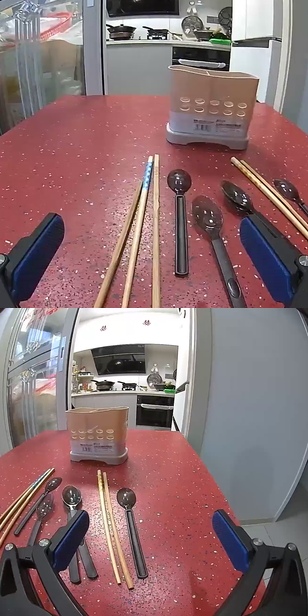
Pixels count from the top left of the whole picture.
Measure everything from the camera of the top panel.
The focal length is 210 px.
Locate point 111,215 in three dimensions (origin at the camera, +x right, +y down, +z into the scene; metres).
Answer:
(-0.047, 0.068, 0.221)

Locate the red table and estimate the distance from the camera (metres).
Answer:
(12, 181), 0.266 metres

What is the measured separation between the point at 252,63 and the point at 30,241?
104.0 cm

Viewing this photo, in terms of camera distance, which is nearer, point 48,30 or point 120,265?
point 120,265

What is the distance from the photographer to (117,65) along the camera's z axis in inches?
79.50

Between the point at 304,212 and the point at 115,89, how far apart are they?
2.173m

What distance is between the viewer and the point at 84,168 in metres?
0.302

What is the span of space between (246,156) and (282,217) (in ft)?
0.480

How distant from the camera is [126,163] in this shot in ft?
1.033

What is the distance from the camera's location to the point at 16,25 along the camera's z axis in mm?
636

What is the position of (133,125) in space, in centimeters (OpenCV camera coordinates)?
(-4.5, -6.2, 44.9)

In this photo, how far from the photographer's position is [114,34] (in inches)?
79.22

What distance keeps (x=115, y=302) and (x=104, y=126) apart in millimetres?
370

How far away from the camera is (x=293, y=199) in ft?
0.766

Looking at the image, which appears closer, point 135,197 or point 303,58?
point 135,197

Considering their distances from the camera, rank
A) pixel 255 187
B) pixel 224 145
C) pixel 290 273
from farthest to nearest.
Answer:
1. pixel 224 145
2. pixel 255 187
3. pixel 290 273

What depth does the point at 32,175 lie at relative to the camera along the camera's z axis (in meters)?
0.280

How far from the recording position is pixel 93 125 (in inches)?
17.62

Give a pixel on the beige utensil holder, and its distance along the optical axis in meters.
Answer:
(211, 106), 0.331 meters
